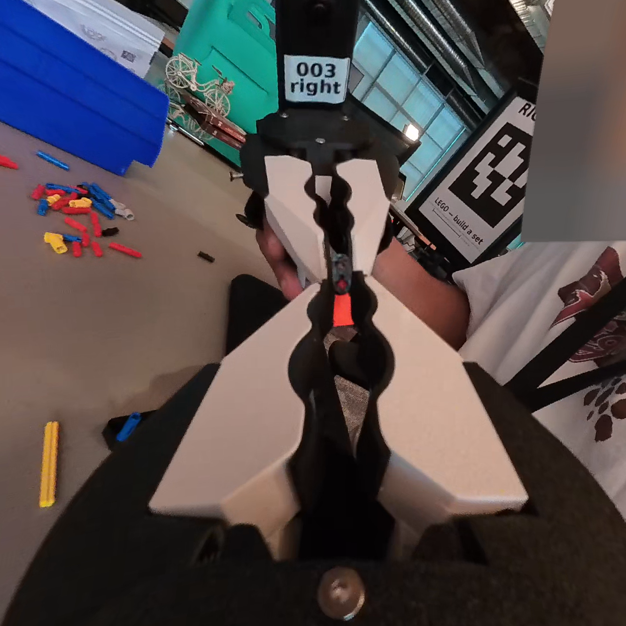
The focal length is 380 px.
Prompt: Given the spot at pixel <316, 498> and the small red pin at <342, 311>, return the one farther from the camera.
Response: the spot at pixel <316, 498>

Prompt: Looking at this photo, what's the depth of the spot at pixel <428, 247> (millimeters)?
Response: 773 millimeters

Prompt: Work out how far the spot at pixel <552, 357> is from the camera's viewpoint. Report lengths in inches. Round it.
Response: 10 inches

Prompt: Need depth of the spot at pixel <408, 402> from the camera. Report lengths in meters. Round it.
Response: 0.08 meters

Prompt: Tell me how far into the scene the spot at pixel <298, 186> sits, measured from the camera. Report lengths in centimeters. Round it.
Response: 20 centimeters

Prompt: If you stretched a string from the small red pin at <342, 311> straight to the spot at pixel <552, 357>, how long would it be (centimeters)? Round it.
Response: 20 centimeters

